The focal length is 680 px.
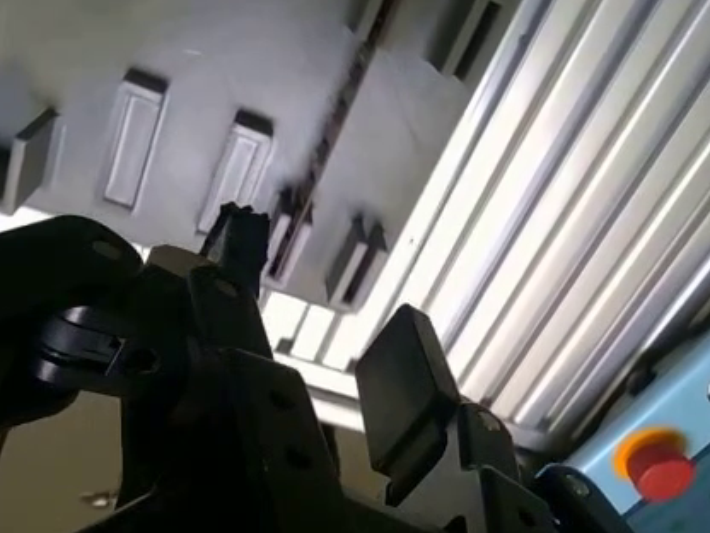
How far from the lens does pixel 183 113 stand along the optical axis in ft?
0.923

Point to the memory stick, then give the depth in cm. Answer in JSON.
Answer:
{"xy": [342, 99], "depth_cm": 28.5}

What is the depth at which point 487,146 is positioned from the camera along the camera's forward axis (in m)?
0.310

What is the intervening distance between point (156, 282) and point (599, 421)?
34.6 centimetres

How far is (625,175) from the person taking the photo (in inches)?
12.73

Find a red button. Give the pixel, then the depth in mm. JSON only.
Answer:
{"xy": [654, 468], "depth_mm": 333}

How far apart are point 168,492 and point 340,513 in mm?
20

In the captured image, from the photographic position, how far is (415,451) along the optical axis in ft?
0.393

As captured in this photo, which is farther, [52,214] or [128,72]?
[52,214]

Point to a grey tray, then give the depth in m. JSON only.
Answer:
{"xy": [96, 14], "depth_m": 0.261}

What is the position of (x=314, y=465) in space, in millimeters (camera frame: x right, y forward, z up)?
(-5, 78, -24)

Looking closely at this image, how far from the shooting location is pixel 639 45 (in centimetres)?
29.6

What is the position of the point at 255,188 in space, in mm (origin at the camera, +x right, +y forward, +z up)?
(-44, 299, 34)

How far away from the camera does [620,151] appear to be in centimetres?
31.8

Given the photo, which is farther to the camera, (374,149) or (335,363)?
(335,363)

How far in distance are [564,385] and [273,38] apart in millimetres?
239

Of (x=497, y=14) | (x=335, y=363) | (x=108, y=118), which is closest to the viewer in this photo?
(x=497, y=14)

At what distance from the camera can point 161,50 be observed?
0.270 m

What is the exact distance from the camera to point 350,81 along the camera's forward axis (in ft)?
0.927
